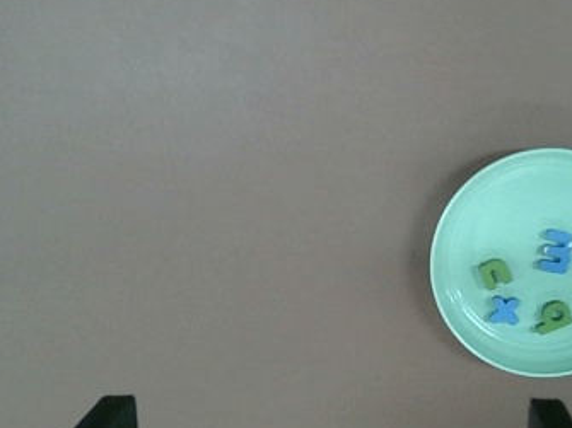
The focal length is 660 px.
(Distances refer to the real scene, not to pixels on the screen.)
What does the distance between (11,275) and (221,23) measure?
30.2 centimetres

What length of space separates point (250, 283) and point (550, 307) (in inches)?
10.59

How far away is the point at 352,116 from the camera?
22.48 inches

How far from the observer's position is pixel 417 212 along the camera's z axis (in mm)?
577

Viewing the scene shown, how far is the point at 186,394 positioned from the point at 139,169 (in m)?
0.214

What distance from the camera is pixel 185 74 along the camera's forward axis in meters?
0.587

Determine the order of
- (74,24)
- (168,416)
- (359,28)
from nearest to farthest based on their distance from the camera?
1. (359,28)
2. (74,24)
3. (168,416)

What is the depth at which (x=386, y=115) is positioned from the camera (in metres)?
0.567

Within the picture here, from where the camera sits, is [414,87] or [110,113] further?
[110,113]

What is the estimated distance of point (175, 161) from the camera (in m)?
0.602

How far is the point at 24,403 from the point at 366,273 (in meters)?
0.347

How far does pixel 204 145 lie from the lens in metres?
0.596

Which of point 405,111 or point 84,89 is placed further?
point 84,89

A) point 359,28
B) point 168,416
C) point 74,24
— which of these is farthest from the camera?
point 168,416

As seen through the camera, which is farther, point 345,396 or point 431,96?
point 345,396

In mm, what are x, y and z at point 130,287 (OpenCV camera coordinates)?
(-139, 66, 629)

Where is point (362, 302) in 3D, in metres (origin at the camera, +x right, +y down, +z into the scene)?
(0.070, 0.080, 0.598)

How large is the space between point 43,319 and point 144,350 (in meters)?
0.097

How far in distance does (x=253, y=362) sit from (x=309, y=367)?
5.2cm

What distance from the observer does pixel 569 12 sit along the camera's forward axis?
1.730ft

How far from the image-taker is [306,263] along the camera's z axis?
0.600m

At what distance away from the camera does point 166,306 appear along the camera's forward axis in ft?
2.057

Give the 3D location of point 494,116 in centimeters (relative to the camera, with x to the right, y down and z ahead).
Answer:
(18.0, -8.4, 55.2)
